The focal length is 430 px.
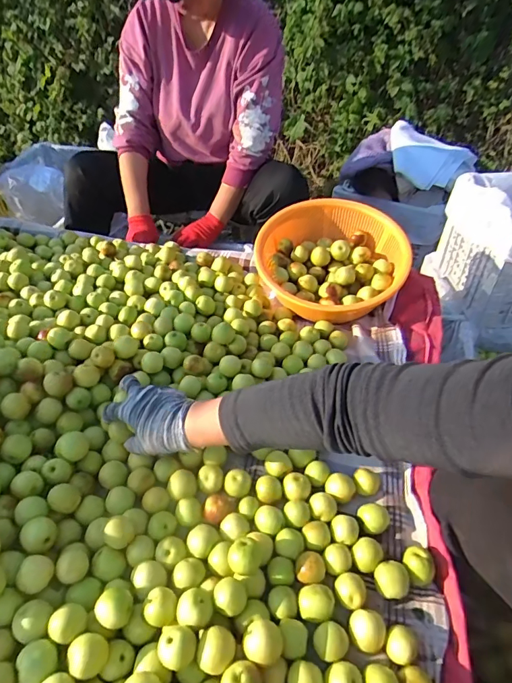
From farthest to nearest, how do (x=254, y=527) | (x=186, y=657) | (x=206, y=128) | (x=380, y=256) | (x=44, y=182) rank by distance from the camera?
(x=44, y=182) > (x=206, y=128) > (x=380, y=256) > (x=254, y=527) > (x=186, y=657)

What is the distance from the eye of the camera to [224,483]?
52.4cm

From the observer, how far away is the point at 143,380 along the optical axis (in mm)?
617

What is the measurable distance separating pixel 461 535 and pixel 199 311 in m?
0.49

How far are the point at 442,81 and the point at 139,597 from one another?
6.688 feet

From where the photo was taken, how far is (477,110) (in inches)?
69.95

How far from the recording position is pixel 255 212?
108.0 centimetres

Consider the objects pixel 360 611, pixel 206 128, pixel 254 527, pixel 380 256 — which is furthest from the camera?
pixel 206 128

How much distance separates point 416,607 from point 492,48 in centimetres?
205.3

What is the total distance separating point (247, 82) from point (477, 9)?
1.25 m

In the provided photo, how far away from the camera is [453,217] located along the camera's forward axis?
1037mm

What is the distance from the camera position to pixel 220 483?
0.52m

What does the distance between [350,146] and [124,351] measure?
164.1 cm

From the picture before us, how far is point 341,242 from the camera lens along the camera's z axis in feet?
2.57

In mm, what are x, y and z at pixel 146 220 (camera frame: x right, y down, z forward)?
(-282, -312, 1110)

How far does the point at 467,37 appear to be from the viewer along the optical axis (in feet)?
5.51

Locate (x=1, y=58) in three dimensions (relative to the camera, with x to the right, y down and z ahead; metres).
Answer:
(-1.214, -1.349, 2.057)

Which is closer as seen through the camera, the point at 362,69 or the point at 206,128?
the point at 206,128

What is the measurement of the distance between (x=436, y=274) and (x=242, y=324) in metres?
0.65

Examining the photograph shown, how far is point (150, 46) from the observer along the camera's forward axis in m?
1.00

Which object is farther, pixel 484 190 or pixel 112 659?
pixel 484 190

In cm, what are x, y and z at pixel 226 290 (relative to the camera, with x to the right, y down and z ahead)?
(-5.3, -9.3, 78.6)
